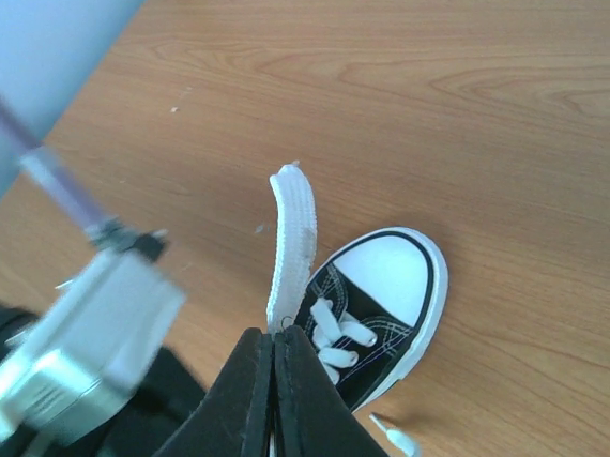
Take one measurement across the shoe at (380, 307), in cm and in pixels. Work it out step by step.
Physical size ~ 8.9 cm
Edges: (342, 247), (416, 363)
Apparent size = sqrt((416 - 342)**2 + (363 - 247)**2) = 138 px
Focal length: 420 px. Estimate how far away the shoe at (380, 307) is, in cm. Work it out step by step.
Depth = focal length * physical size / apparent size = 420 * 8.9 / 138 = 27.1 cm
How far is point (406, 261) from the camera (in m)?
0.27
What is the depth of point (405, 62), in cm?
39.5
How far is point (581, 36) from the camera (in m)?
0.33
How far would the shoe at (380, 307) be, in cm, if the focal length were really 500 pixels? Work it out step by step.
Depth = focal length * physical size / apparent size = 500 * 8.9 / 138 = 32.2 cm
